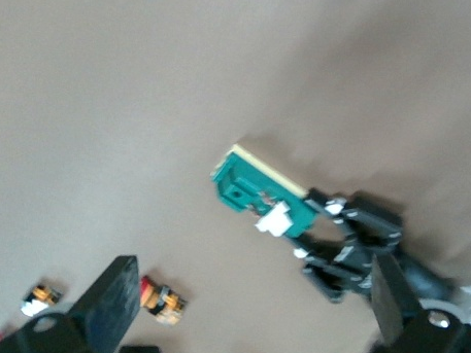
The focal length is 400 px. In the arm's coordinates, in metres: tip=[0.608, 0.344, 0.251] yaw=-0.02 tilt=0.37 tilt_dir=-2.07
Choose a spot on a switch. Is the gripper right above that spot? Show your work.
Switch: pixel (260, 188)
Spot straight below the gripper: (313, 72)
Gap right in the picture ≈ -0.048 m
Gap up in the picture ≈ -0.115 m
Picture right, in the arm's axes = (cos(yaw), sin(yaw)) = (cos(-0.02), sin(-0.02)) = (1.000, -0.020)
Picture up, in the arm's axes = (-sin(yaw), cos(yaw)) = (0.020, 1.000)
Move = gap right × picture right + gap up × picture up = -0.048 × (1.000, -0.020) + (-0.115) × (0.020, 1.000) = (-0.050, -0.114) m
Goal = tip + move = (0.608, 0.344) + (-0.050, -0.114) = (0.558, 0.230) m
Length of the move = √((-0.050)² + (-0.114)²) = 0.124 m
Lined up (within 0.02 m)? 0.124 ≥ 0.02, so no
